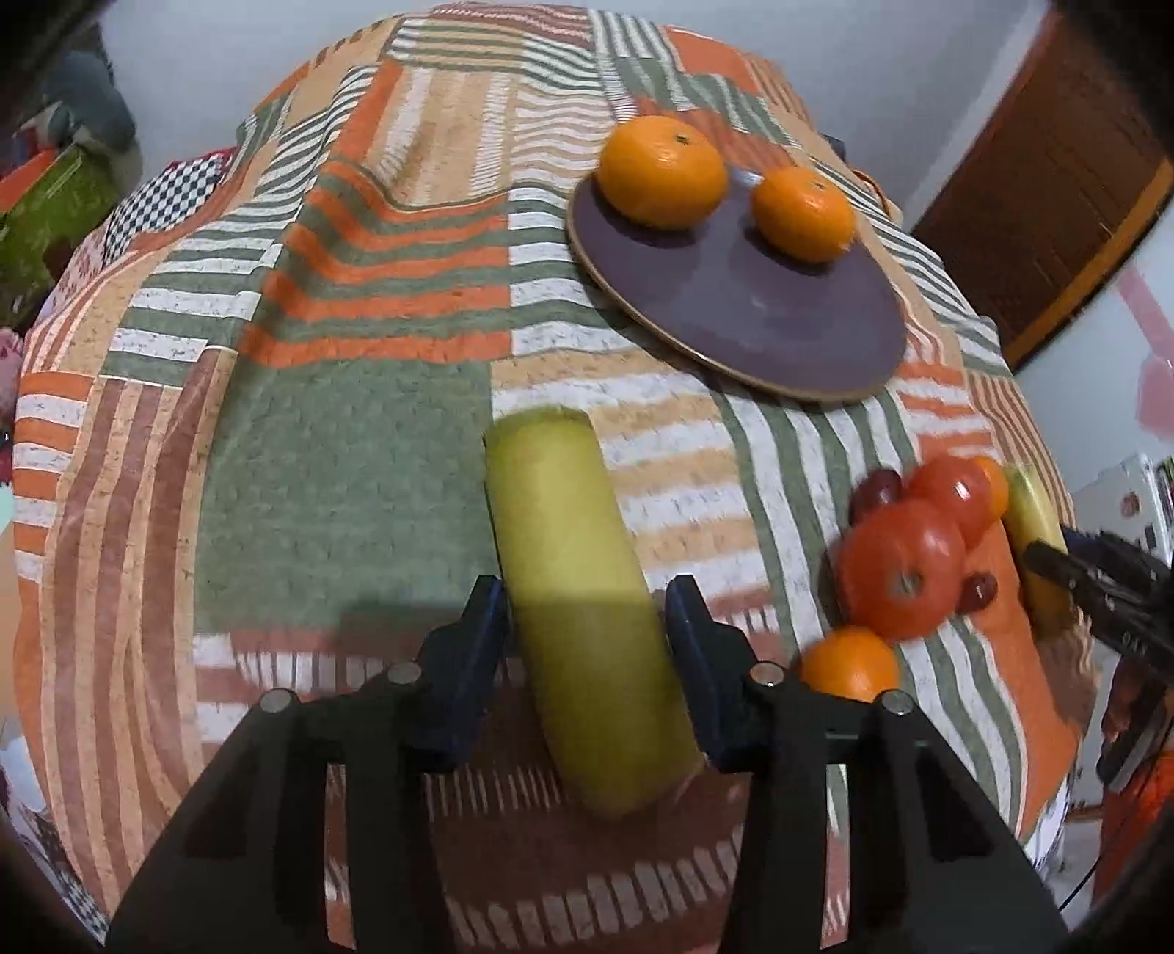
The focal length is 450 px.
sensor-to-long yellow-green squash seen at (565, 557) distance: 5 in
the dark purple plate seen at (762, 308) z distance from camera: 8 in
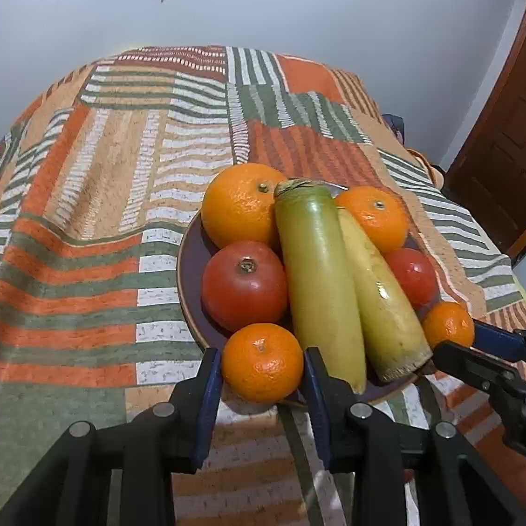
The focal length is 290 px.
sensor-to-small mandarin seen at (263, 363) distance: 4 in
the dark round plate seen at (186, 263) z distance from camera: 7 in
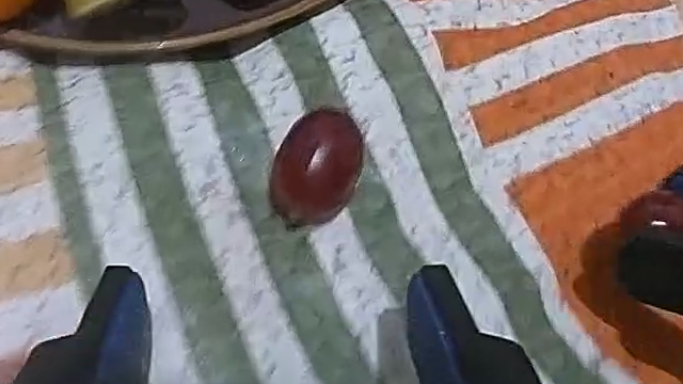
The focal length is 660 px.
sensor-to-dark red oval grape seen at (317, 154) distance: 6 in
